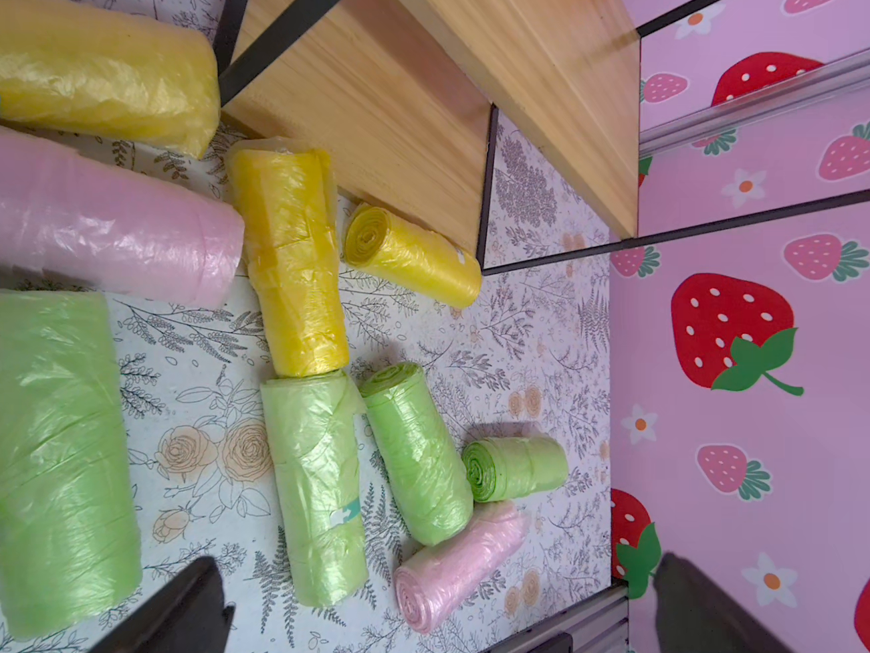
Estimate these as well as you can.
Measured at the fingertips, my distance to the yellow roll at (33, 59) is 10 in.
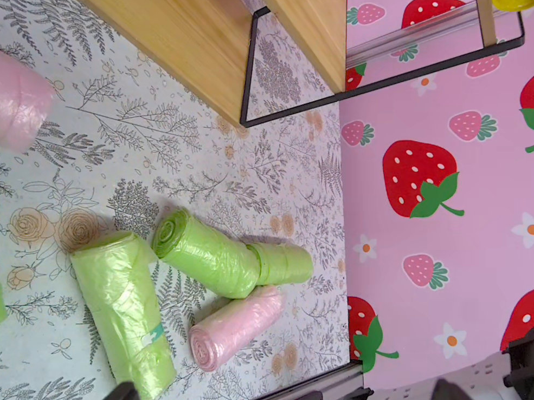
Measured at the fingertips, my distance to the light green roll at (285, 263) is 17 in.
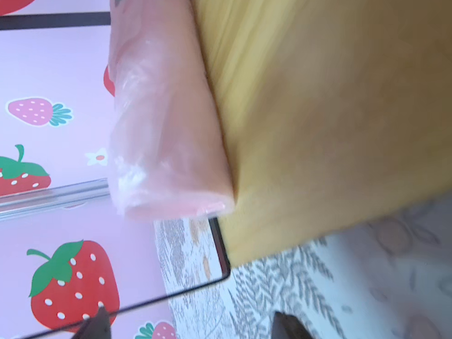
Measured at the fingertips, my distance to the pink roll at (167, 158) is 3 in.
